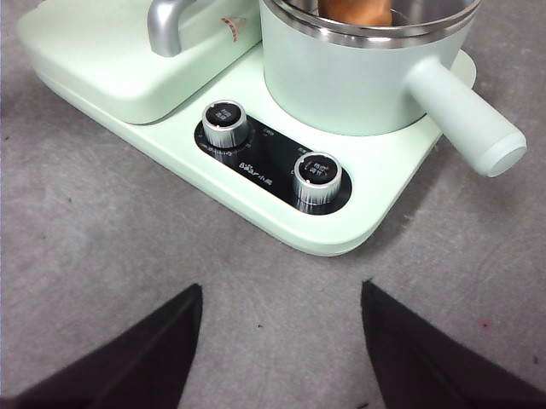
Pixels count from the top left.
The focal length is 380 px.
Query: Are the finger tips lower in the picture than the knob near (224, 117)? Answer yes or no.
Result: yes
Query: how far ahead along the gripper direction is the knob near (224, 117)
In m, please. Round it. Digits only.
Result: 0.19
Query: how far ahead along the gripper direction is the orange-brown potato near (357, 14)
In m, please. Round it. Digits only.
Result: 0.19
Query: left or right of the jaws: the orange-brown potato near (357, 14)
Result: right
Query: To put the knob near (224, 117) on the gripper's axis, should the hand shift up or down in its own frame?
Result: up
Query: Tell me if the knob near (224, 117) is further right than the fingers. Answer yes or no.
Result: no
